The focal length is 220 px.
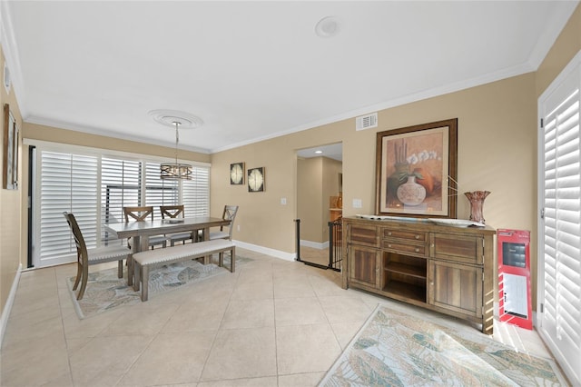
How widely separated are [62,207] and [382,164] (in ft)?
17.1

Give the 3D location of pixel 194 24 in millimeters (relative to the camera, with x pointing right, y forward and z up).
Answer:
(-719, 1637, 1272)

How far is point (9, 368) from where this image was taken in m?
1.51

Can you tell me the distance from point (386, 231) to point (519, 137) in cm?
154

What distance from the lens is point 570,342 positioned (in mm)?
1463

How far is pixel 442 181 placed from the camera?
2482 millimetres

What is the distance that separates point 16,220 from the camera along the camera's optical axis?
2.89 m

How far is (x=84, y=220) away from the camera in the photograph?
3.94 meters

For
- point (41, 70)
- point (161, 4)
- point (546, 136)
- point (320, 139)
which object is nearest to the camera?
point (161, 4)

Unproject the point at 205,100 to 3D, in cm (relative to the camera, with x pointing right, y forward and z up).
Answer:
(-114, 292, 125)

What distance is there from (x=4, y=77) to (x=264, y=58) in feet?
7.61

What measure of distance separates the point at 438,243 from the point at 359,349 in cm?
125

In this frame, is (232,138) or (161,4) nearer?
(161,4)

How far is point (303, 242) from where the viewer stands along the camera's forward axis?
5438mm

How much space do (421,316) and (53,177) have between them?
567 cm

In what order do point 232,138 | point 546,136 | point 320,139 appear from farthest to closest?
point 232,138, point 320,139, point 546,136

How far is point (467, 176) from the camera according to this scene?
237 centimetres

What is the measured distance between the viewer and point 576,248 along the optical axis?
1.39 meters

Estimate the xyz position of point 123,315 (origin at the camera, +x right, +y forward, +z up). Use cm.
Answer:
(-168, 218, -122)

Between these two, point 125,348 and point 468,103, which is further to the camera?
point 468,103

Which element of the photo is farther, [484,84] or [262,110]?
[262,110]

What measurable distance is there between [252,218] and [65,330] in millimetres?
3172

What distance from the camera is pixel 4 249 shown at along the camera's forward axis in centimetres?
211
